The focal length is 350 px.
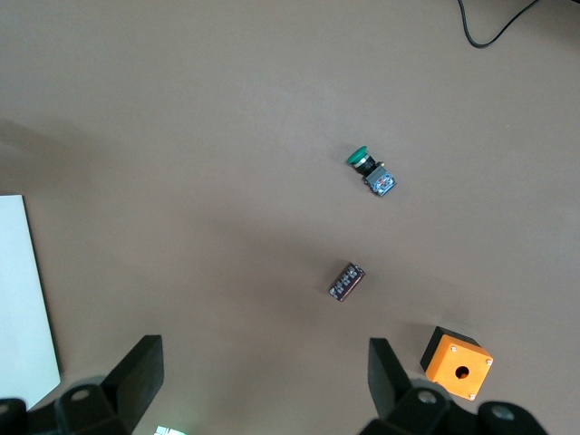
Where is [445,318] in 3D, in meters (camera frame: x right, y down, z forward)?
(0.263, 0.171, 0.599)

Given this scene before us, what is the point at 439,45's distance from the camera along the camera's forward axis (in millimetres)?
540

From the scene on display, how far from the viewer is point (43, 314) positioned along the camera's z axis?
2.042ft

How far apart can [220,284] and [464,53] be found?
1.789 ft

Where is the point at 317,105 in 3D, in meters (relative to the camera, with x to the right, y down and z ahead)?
(0.041, -0.182, 0.563)

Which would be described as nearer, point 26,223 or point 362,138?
point 362,138

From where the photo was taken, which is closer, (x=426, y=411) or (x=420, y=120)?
(x=426, y=411)

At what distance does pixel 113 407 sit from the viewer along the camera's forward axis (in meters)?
0.11

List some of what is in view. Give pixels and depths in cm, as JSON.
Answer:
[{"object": "button", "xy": [371, 169], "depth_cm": 55.6}]

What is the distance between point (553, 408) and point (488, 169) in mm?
438

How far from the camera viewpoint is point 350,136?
1.859 ft

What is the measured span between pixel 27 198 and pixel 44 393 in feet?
1.13

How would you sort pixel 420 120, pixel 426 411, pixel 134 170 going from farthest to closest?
1. pixel 134 170
2. pixel 420 120
3. pixel 426 411

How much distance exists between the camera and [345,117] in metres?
0.56

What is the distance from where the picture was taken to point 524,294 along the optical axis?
0.59 metres

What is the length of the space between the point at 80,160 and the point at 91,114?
0.265 feet

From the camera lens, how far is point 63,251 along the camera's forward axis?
2.038 feet

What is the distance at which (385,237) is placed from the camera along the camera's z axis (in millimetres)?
586
